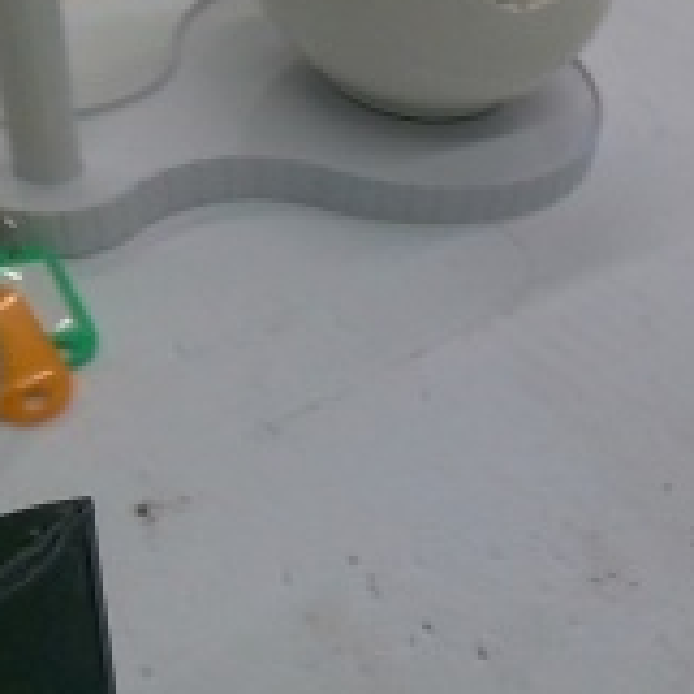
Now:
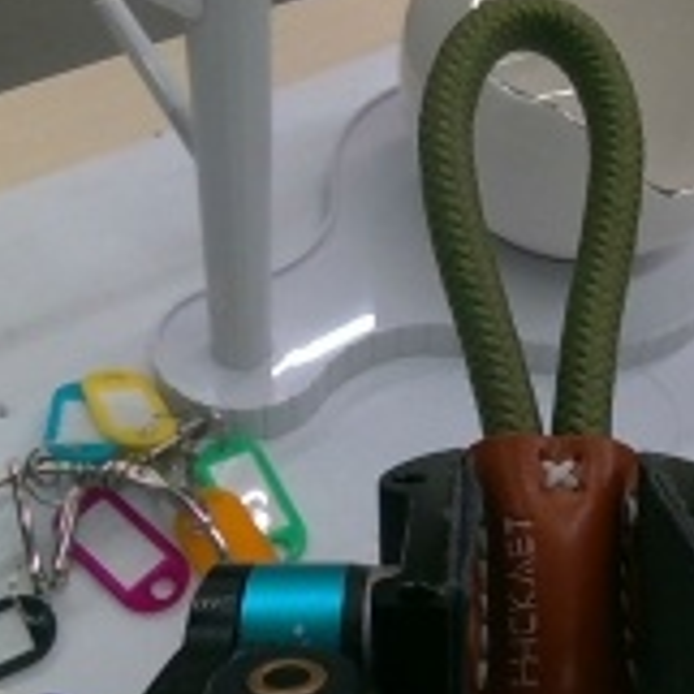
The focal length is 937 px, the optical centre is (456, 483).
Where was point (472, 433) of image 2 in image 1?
[301, 266]
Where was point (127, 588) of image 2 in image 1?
out of view
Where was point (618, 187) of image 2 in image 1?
moved
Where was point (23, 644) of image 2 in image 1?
out of view
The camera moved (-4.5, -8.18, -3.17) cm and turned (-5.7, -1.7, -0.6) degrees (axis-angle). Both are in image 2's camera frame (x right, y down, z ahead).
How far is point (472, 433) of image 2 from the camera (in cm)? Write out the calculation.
Same point in image 1: (301, 266)
Lens distortion: small
Corrected for the turn = (301, 266) rotated by (5.7, 1.7, 0.6) degrees = (328, 165)
Disparity in y = 165 − 433 = -268 px
Pixels from centre = 165 − 483 = -318 px
Depth = (focal length × move down − pixels from centre × move ahead) ÷ disparity = (937 × (-8.18) − (-318) × (-3.17)) ÷ (-268) = (-7664.66 − 1008.06) ÷ (-268) = -8672.72 ÷ (-268) = 32.4 cm
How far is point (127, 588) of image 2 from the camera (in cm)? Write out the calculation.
Same point in image 1: out of view, so can't triangulate
Depth by eye ≈ 26.7 cm
